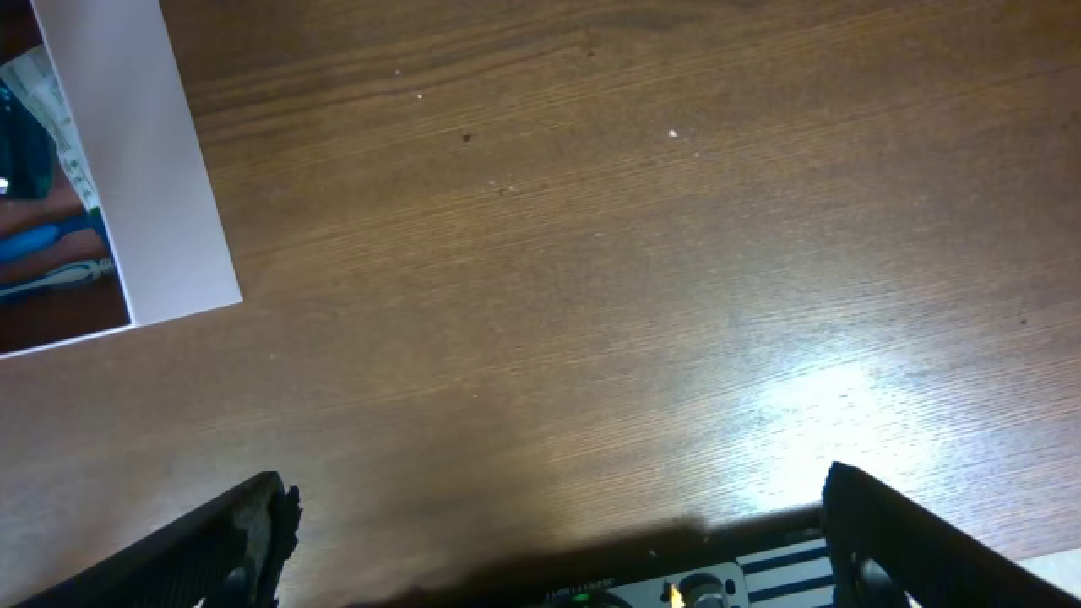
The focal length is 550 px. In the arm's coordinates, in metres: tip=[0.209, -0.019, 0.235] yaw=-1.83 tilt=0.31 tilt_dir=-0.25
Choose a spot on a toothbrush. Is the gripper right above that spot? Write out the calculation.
Toothbrush: pixel (80, 272)
Where the gripper would land: (538, 313)
Offset right in the image ≈ -0.287 m
Offset up in the image ≈ 0.023 m
Image right, in the arm's axes = (cos(yaw), sin(yaw)) = (cos(-1.83), sin(-1.83)) = (-0.256, -0.967)
Image up, in the arm's axes = (-sin(yaw), cos(yaw)) = (0.967, -0.256)
Move = offset right × image right + offset up × image up = -0.287 × (-0.256, -0.967) + 0.023 × (0.967, -0.256) = (0.096, 0.272) m
Target = tip + move = (0.209, -0.019) + (0.096, 0.272) = (0.305, 0.253) m
Distance to move = √(0.096² + 0.272²) = 0.288 m
Lined up (within 0.02 m)? 0.288 ≥ 0.02, so no
